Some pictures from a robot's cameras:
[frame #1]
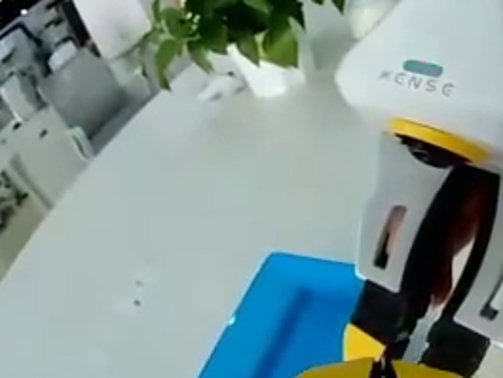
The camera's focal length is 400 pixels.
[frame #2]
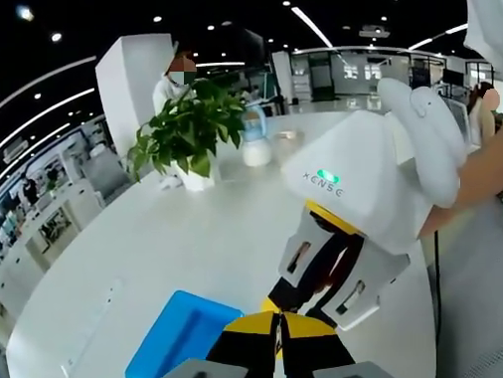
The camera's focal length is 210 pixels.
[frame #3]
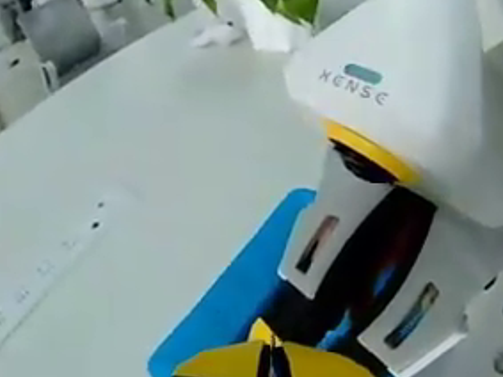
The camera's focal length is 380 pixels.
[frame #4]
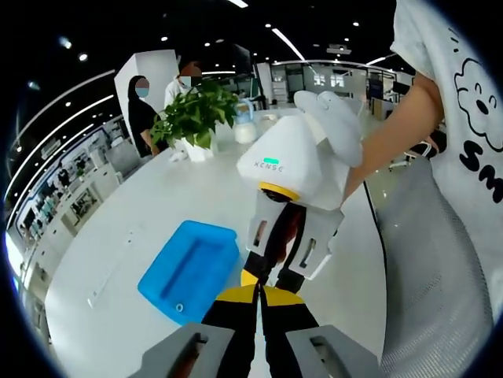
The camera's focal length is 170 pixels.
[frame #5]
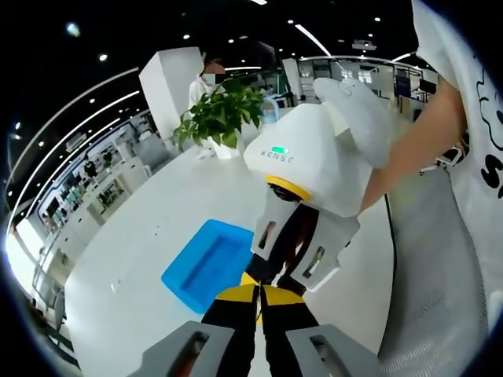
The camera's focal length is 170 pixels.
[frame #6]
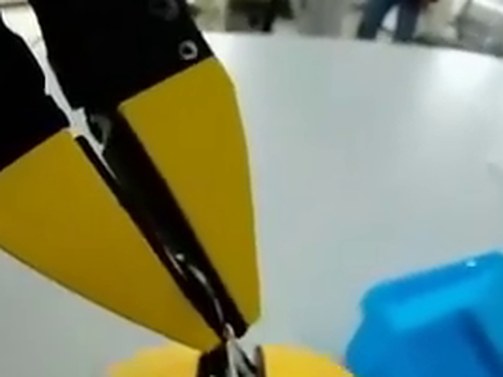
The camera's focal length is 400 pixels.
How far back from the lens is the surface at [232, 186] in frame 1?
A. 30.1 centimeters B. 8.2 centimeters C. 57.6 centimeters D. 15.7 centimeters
C.
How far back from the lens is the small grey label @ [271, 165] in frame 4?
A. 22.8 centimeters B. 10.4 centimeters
B.
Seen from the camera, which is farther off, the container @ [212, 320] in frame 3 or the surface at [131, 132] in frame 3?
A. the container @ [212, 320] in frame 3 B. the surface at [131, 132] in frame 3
B.
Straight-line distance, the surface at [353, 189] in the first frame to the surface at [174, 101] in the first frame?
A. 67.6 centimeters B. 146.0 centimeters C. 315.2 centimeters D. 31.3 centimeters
A.
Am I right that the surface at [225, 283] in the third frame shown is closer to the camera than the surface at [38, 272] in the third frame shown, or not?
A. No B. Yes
B.
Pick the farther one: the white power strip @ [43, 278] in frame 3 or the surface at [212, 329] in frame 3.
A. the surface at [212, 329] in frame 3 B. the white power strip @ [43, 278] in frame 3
B.
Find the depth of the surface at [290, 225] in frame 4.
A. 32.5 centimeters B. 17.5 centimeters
B.
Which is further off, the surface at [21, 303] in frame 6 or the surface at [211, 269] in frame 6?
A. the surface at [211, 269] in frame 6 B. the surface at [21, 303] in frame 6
B.
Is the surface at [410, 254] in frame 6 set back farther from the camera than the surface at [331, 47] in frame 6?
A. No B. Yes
A.
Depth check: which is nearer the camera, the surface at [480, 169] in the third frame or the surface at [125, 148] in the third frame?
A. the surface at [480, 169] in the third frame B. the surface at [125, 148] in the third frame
A.
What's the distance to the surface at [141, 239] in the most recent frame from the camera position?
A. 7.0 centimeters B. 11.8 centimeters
A.
